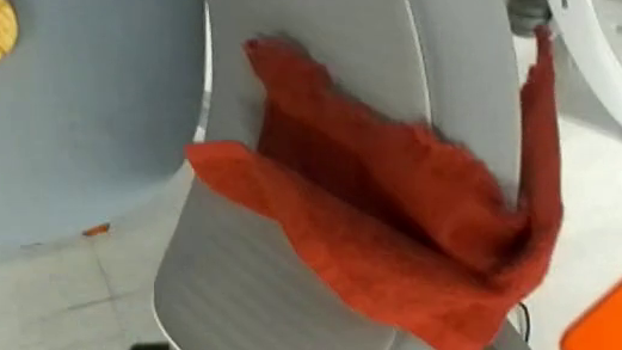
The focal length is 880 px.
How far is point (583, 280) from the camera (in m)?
1.673
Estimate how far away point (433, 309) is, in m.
0.532
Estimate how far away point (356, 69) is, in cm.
53.5
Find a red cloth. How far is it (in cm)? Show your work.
Pixel: (394, 215)
Edges: (242, 205), (560, 193)
Span in the image = sqrt((560 - 242)^2 + (205 - 193)^2) = 318 px
Physical span: about 21.4 cm
Depth = focal length * physical span / span in the image = 880 * 21.4 / 318 = 59.2 cm
